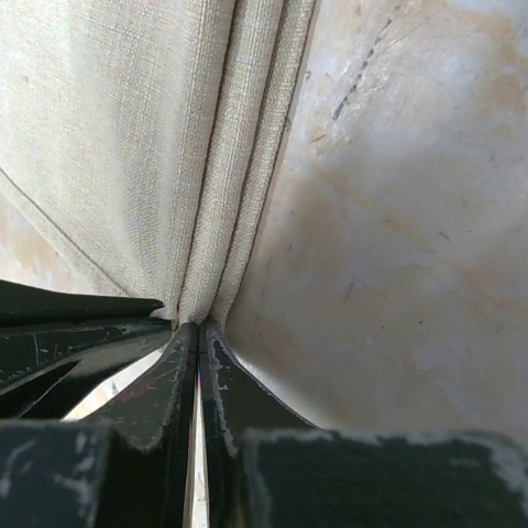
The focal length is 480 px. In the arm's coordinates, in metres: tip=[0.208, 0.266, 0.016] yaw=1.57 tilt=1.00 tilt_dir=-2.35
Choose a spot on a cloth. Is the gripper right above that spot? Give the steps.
Cloth: at (113, 101)
Where the gripper would land: (200, 332)
Error right in the image: about -0.047 m
Error up in the image: about 0.072 m
Image right, in the arm's axes = (cos(yaw), sin(yaw)) = (cos(1.57), sin(1.57)) = (0.001, 1.000)
Image up, in the arm's axes = (-sin(yaw), cos(yaw)) = (-1.000, 0.001)
Move = error right * image right + error up * image up = -0.047 * (0.001, 1.000) + 0.072 * (-1.000, 0.001) = (-0.072, -0.047) m
New position = tip + move = (0.208, 0.266) + (-0.072, -0.047) = (0.136, 0.219) m
Distance to move = sqrt((-0.072)^2 + (-0.047)^2) = 0.086 m
Lined up (within 0.02 m)? 0.086 >= 0.02, so no
